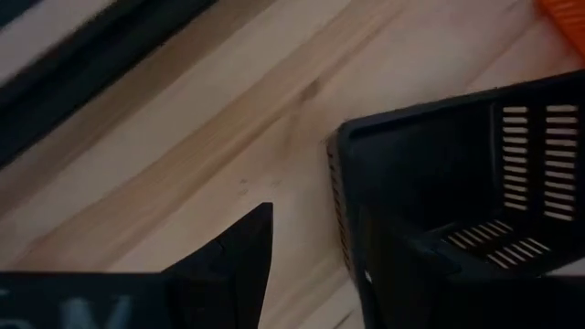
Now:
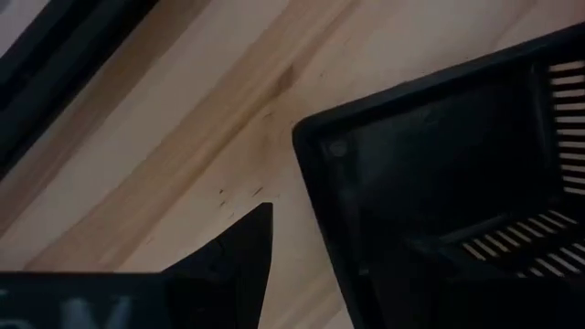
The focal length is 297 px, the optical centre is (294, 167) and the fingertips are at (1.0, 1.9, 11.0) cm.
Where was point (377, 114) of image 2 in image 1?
[382, 129]
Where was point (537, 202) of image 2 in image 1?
[483, 213]
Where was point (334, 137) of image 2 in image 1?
[353, 141]
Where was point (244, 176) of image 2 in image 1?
[266, 170]
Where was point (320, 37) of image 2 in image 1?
[342, 60]
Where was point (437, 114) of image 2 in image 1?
[422, 133]
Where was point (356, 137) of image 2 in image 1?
[361, 144]
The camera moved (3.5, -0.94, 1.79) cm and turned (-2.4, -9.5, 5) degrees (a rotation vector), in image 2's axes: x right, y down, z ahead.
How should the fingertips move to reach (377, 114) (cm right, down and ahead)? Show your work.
Same point in image 1: (382, 129)
Lens distortion: small
Without the rotation = (382, 129) rotated by (2.4, 9.5, -5) degrees = (435, 103)
Shift in x = 435 − 377 = 58 px
Pixels from centre = 435 − 294 = 141 px
Depth = (focal length × move right − pixels from centre × move ahead) ÷ shift = (297 × 3.5 − 141 × 1.79) ÷ 58 = (1039.5 − 252.39) ÷ 58 = 787.11 ÷ 58 = 13.6 cm
Right of the camera = (x − centre x) × depth ÷ focal length = (377 − 294) × 13.6 ÷ 297 = 3.8 cm
Down from the camera = (y − centre y) × depth ÷ focal length = (114 − 167) × 13.6 ÷ 297 = -2.4 cm
From the fingertips = (right, down, depth) − fingertips = (3.8, -2.4, 13.6) − (1.0, 1.9, 11.0) = (2.8, -4.3, 2.6) cm
Would the fingertips close on that exact spot? no
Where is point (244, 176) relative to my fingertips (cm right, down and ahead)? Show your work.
Same point in image 1: (266, 170)
Lens distortion: small
Without the rotation = (266, 170) rotated by (2.4, 9.5, -5) degrees = (315, 158)
Shift in x = 315 − 244 = 71 px
Pixels from centre = 315 − 294 = 21 px
Depth = (focal length × move right − pixels from centre × move ahead) ÷ shift = (297 × 3.5 − 21 × 1.79) ÷ 71 = (1039.5 − 37.59) ÷ 71 = 1001.91 ÷ 71 = 14.1 cm
Right of the camera = (x − centre x) × depth ÷ focal length = (244 − 294) × 14.1 ÷ 297 = -2.4 cm
Down from the camera = (y − centre y) × depth ÷ focal length = (176 − 167) × 14.1 ÷ 297 = 0.4 cm
From the fingertips = (right, down, depth) − fingertips = (-2.4, 0.4, 14.1) − (1.0, 1.9, 11.0) = (-3.4, -1.5, 3.1) cm
Would the fingertips close on that exact spot? no
